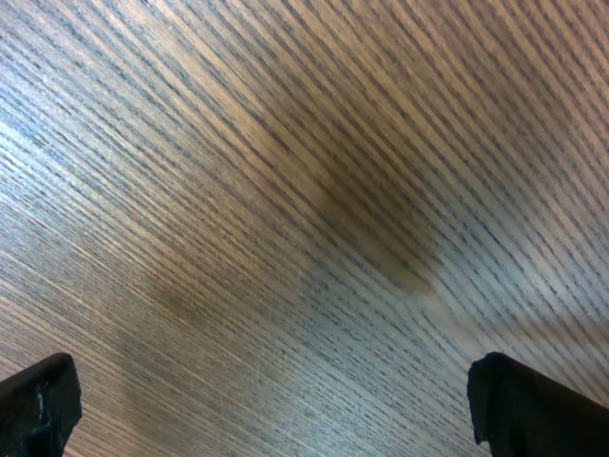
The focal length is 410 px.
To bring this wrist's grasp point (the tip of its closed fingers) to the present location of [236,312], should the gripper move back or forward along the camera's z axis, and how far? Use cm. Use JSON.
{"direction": "forward", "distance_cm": 2.0}

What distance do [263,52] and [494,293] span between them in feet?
0.279

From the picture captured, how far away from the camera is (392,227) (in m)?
0.104

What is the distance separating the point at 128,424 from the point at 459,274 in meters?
0.115

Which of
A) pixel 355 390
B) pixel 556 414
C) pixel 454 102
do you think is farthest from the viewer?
pixel 355 390

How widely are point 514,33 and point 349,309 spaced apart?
7.5cm

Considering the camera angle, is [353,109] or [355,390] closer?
[353,109]

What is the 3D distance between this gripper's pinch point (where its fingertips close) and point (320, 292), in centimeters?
2.6

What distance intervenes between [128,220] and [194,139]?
0.028 m

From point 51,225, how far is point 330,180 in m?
0.073

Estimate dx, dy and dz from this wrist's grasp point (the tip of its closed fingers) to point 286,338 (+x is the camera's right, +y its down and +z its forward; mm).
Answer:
(1, -2, 24)

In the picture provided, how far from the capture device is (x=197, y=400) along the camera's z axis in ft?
0.423

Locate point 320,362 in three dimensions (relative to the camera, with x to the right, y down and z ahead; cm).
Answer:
(0.5, 4.0, 12.3)

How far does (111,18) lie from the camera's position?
83 millimetres

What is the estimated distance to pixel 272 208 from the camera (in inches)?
4.01

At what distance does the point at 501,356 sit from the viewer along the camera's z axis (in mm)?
91

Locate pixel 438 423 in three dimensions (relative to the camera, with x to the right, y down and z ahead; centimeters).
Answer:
(4.3, 6.3, 13.4)

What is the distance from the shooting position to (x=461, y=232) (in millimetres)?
105

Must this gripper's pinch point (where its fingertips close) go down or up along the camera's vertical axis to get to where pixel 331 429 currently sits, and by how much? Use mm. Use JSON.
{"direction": "down", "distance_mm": 32}

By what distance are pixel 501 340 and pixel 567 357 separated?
21 millimetres

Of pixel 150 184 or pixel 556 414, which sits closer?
pixel 556 414

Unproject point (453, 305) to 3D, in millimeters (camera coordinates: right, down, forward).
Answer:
(41, 21, 115)

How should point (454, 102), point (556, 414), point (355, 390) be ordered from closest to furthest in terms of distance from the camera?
point (556, 414)
point (454, 102)
point (355, 390)

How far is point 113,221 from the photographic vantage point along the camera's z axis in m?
0.103

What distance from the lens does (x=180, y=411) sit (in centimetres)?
13.1

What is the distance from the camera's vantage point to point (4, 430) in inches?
2.65

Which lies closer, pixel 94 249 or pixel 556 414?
pixel 556 414
